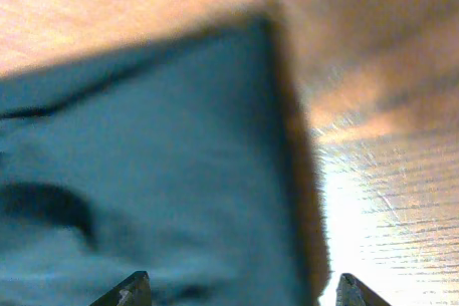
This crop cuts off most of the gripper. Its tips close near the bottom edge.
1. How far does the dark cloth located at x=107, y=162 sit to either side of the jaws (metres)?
Left 0.086m.
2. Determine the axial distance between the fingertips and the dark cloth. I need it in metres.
0.117m.
